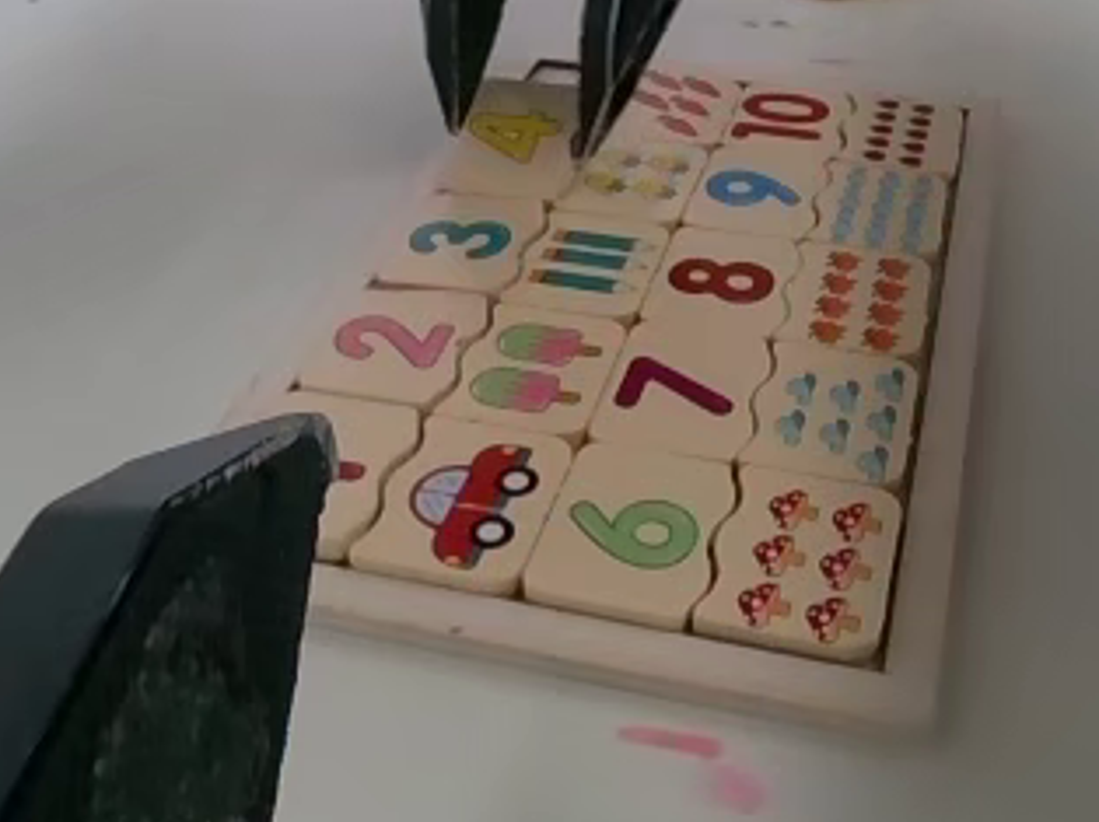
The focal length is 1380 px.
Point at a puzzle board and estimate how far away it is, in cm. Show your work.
Position in the image: (642, 390)
Opposite edges: (293, 339), (969, 410)
Size in pixels = sqrt((969 - 293)**2 + (410 - 339)**2) = 680 px
Physical size ~ 12.6 cm
Distance from the camera = focal length * physical size / size in pixels = 1380 * 12.6 / 680 = 25.6 cm
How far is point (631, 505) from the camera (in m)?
0.22
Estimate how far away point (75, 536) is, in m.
0.07
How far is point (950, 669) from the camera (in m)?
0.20
